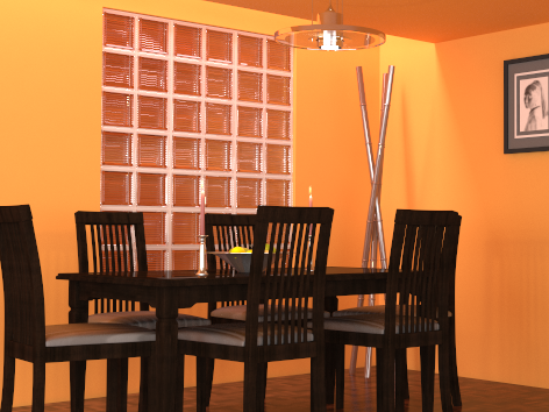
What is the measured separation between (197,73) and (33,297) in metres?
2.04

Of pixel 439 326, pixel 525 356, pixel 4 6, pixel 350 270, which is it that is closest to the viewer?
pixel 439 326

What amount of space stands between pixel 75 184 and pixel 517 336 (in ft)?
7.07

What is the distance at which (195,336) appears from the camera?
10.8 ft

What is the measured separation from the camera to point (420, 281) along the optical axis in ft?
11.7

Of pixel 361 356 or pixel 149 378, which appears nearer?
pixel 149 378

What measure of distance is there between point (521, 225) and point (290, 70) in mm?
1428

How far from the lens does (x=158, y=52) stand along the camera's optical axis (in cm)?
484

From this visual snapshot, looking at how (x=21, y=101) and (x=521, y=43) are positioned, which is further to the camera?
(x=521, y=43)

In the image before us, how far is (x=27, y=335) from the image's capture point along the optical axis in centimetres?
325

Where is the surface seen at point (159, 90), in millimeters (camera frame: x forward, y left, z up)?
(4845, 524, 535)

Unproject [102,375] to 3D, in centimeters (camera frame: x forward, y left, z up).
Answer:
(463, 74, -74)

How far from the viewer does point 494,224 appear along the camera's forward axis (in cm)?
498

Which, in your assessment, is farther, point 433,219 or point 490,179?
point 490,179

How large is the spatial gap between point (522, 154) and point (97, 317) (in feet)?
7.13

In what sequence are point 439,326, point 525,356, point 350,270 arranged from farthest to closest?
point 525,356 > point 350,270 > point 439,326

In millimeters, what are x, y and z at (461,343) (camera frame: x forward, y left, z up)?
(5139, -940, -696)

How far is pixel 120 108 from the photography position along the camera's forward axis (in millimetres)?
4728

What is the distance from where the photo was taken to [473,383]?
489cm

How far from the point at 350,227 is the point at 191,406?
1.57 meters

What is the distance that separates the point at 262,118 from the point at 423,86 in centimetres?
89

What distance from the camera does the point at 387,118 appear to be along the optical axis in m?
5.17

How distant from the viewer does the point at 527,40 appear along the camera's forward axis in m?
4.84
